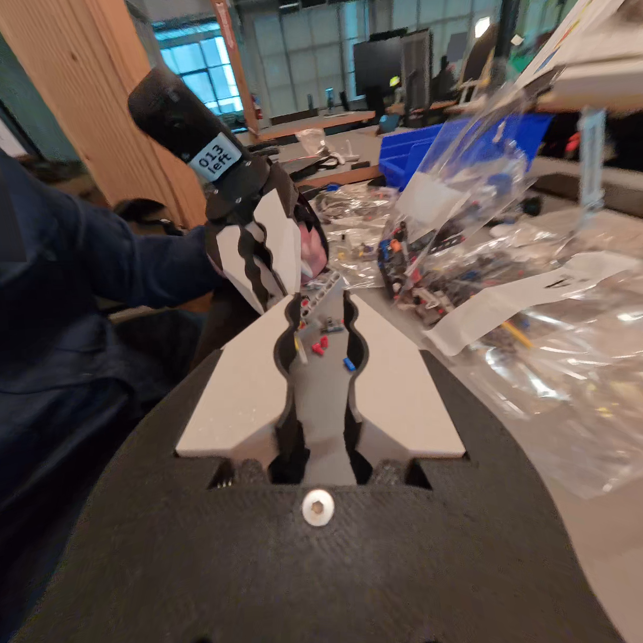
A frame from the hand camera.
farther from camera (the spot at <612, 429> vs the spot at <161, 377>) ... The spot at <161, 377>
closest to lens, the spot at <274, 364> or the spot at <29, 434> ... The spot at <274, 364>
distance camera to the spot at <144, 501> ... 5.3 cm
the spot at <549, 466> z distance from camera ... 16.6 cm
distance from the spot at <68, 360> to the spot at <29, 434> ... 8.5 cm
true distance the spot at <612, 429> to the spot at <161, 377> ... 50.1 cm
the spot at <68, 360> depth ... 30.2 cm
